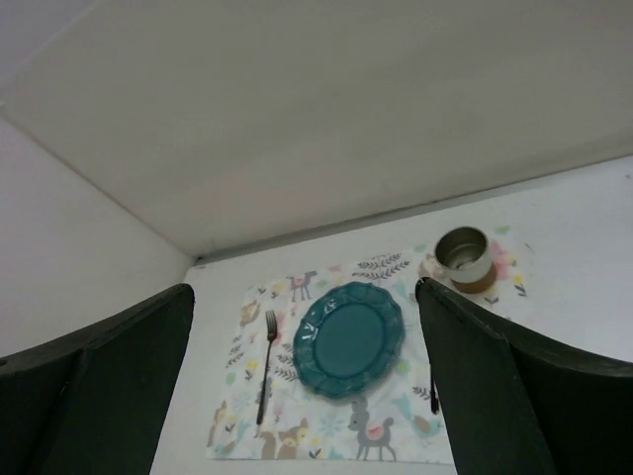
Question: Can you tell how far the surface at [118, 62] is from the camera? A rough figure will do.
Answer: 26 inches.

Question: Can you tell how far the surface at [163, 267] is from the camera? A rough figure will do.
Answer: 41 inches.

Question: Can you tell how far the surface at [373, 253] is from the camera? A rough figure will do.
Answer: 30 inches.

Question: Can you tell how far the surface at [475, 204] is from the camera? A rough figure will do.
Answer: 27 inches.

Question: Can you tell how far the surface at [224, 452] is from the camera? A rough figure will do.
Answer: 26 inches.

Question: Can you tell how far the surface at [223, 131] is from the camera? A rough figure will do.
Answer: 29 inches.

